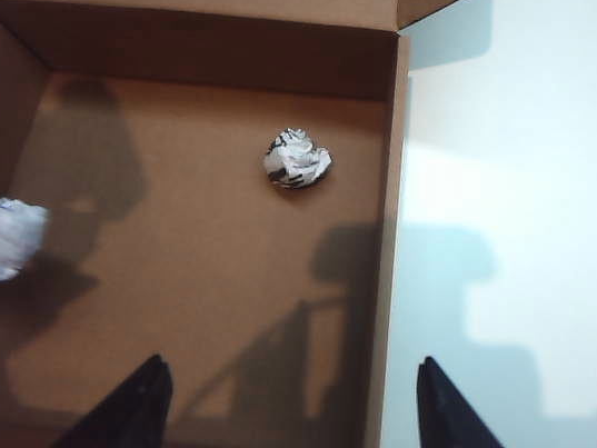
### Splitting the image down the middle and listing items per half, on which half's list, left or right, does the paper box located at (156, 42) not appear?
right

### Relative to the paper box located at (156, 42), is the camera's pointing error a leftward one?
no

